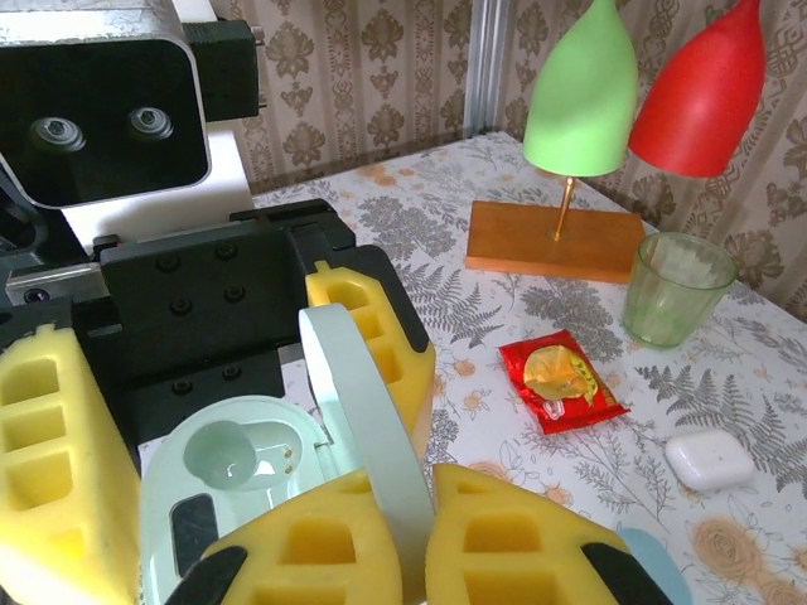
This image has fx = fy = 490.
If the end effector travels 0.2 m straight along where it's pointed, does it stop short of the red packet? Format: JSON
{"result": true}
Sideways distance, fingertips to the green cup, in m? A rough figure will do. Format: JSON Positive means right.
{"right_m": 0.23}
Along the line the hand is pointing, how far ahead of the fingertips does the green cup lie, in m? A rough figure will do. Format: JSON
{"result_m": 0.31}
Tell me if the red packet is further right than the fingers. Format: JSON
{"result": true}
